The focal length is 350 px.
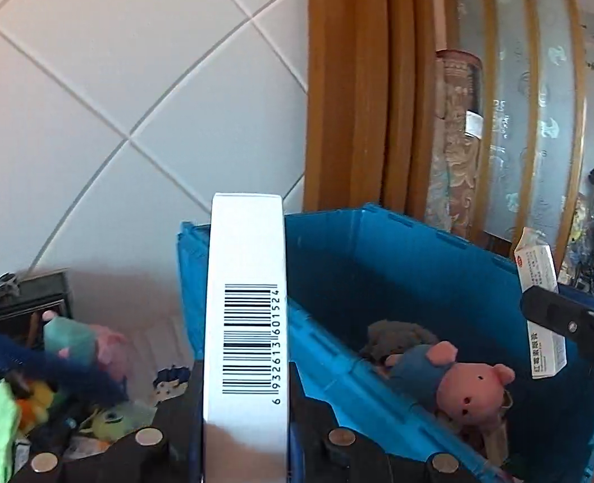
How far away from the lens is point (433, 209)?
115.5 cm

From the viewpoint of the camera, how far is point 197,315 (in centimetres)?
47.2

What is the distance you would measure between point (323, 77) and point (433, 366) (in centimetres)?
66.7

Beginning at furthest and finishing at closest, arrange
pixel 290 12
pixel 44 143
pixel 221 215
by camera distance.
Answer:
pixel 290 12 > pixel 44 143 > pixel 221 215

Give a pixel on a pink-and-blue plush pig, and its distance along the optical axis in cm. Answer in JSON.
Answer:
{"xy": [456, 381], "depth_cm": 36.5}

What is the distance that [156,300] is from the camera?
77.1cm

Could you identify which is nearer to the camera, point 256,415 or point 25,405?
point 256,415

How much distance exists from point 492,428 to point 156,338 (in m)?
0.670

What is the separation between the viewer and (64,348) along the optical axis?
438mm

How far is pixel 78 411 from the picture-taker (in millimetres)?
400

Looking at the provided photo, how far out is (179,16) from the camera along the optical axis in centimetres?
61.1

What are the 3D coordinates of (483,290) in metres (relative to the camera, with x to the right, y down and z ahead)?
(0.307, 0.069, 0.500)

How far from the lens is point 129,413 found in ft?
1.430

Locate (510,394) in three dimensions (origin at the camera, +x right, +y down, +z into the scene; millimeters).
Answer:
(359, 228, 443)

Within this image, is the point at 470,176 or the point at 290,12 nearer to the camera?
the point at 290,12

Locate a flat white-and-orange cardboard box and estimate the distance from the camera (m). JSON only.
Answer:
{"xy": [246, 353], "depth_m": 0.089}

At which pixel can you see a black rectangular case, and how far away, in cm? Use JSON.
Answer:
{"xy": [18, 308], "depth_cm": 44.9}

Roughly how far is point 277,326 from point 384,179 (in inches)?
38.28

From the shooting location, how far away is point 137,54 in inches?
22.97

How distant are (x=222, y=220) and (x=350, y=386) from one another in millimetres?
166
